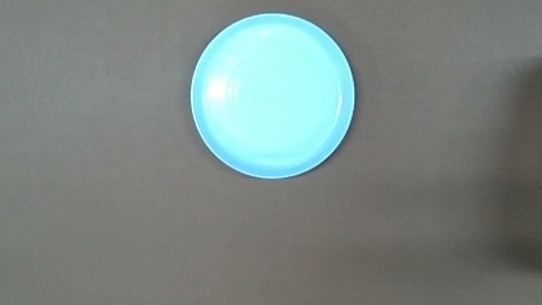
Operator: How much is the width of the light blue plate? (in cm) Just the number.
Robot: 18.6
